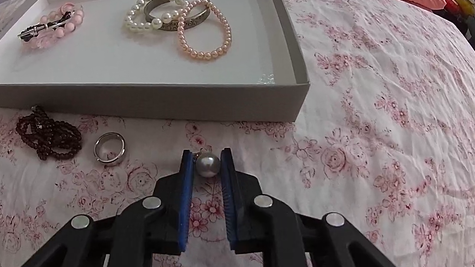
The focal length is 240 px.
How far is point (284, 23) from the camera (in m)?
0.168
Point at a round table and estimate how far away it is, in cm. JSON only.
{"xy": [379, 118], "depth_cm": 13.9}
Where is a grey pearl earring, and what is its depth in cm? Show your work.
Pixel: (208, 164)
Opposite edges: (207, 151), (207, 178)
Apparent size = 178 − 151 = 27 px
Physical size ≈ 1.4 cm
Depth = focal length × physical size / apparent size = 240 × 1.4 / 27 = 12.4 cm
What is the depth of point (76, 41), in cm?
21.1
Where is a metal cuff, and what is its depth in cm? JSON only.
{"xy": [177, 19], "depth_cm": 19.9}
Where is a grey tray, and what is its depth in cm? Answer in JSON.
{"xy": [131, 99], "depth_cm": 13.0}
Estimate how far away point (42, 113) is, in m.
0.141
